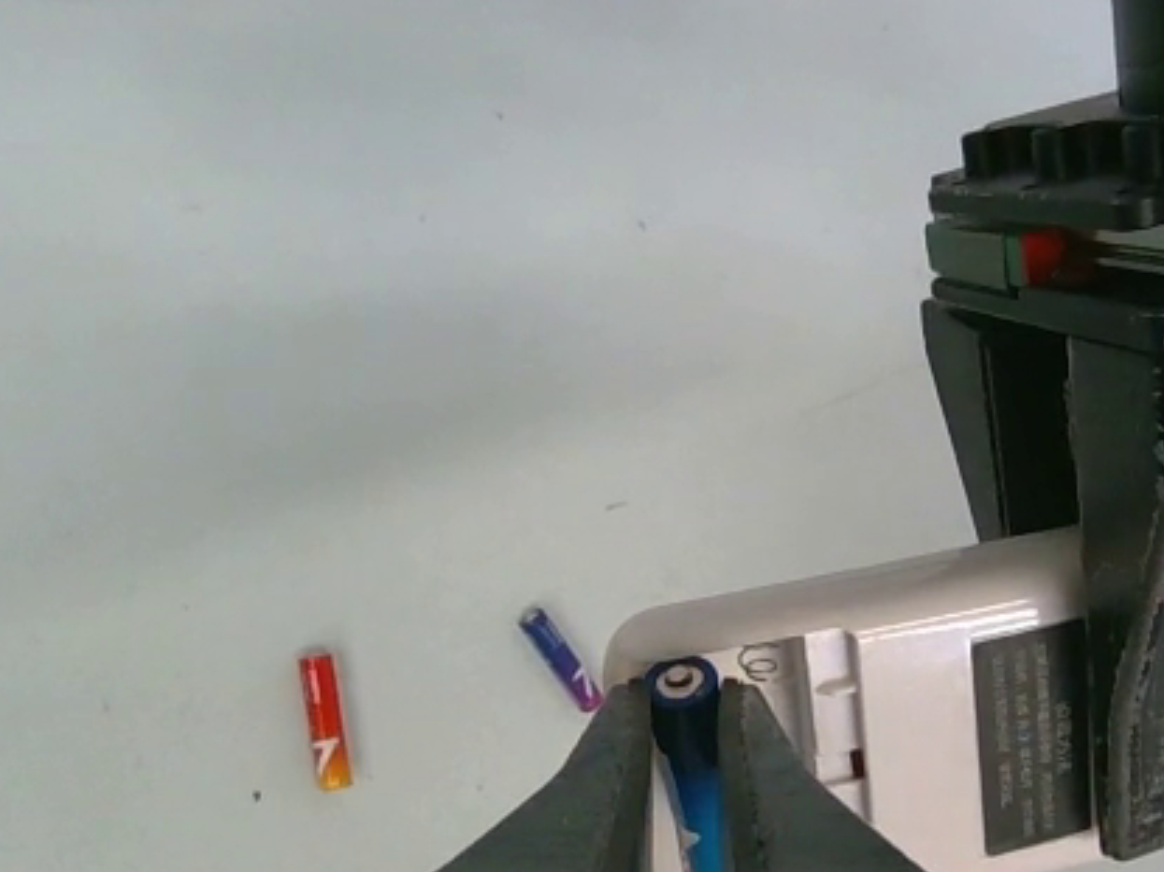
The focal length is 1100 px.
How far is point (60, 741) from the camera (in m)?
0.306
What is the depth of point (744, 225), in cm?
47.8
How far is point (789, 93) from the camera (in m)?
0.497
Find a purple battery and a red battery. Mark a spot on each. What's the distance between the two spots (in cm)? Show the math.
Purple battery: at (531, 623), depth ≈ 40.1 cm
Red battery: at (326, 730), depth ≈ 34.8 cm
Difference in the image plane ≈ 6.6 cm
Depth difference = 40.1 − 34.8 = 5.3 cm
Straight-line distance = √(difference in the image plane² + depth difference²) = √(6.6² + 5.3²) = 8.5 cm
